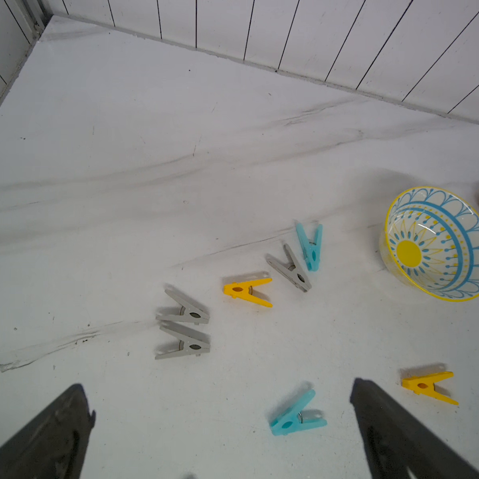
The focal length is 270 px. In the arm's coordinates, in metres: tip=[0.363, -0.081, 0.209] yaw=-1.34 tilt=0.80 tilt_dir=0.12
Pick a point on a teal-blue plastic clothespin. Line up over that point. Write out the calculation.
Teal-blue plastic clothespin: at (290, 423)
Going straight down, the gripper lands at: (192, 356)
Error right in the picture ≈ 0.096 m
Error up in the picture ≈ -0.058 m
Picture right, in the arm's axes = (cos(yaw), sin(yaw)) = (cos(-1.34), sin(-1.34)) = (0.229, -0.973)
Picture up, in the arm's axes = (-sin(yaw), cos(yaw)) = (0.973, 0.229)
Move = error right * picture right + error up * picture up = 0.096 * (0.229, -0.973) + (-0.058) * (0.973, 0.229) = (-0.034, -0.107) m
Target = tip + move = (0.363, -0.081) + (-0.034, -0.107) = (0.329, -0.188) m
Distance to move = sqrt((-0.034)^2 + (-0.107)^2) = 0.112 m
Already lined up (within 0.02 m)? 0.112 >= 0.02, so no
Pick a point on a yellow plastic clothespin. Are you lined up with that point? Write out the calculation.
Yellow plastic clothespin: at (418, 383)
Going straight down, the gripper lands at: (192, 356)
Error right in the picture ≈ 0.239 m
Error up in the picture ≈ -0.027 m
Picture right, in the arm's axes = (cos(yaw), sin(yaw)) = (cos(-1.34), sin(-1.34)) = (0.229, -0.973)
Picture up, in the arm's axes = (-sin(yaw), cos(yaw)) = (0.973, 0.229)
Move = error right * picture right + error up * picture up = 0.239 * (0.229, -0.973) + (-0.027) * (0.973, 0.229) = (0.028, -0.239) m
Target = tip + move = (0.363, -0.081) + (0.028, -0.239) = (0.391, -0.320) m
Distance to move = sqrt(0.028^2 + (-0.239)^2) = 0.241 m
Lined up (within 0.02 m)? 0.241 >= 0.02, so no
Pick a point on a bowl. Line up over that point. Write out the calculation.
Bowl: at (436, 242)
Going straight down, the gripper lands at: (192, 356)
Error right in the picture ≈ 0.294 m
Error up in the picture ≈ 0.118 m
Picture right, in the arm's axes = (cos(yaw), sin(yaw)) = (cos(-1.34), sin(-1.34)) = (0.229, -0.973)
Picture up, in the arm's axes = (-sin(yaw), cos(yaw)) = (0.973, 0.229)
Move = error right * picture right + error up * picture up = 0.294 * (0.229, -0.973) + 0.118 * (0.973, 0.229) = (0.182, -0.259) m
Target = tip + move = (0.363, -0.081) + (0.182, -0.259) = (0.545, -0.340) m
Distance to move = sqrt(0.182^2 + (-0.259)^2) = 0.317 m
Already lined up (within 0.02 m)? 0.317 >= 0.02, so no
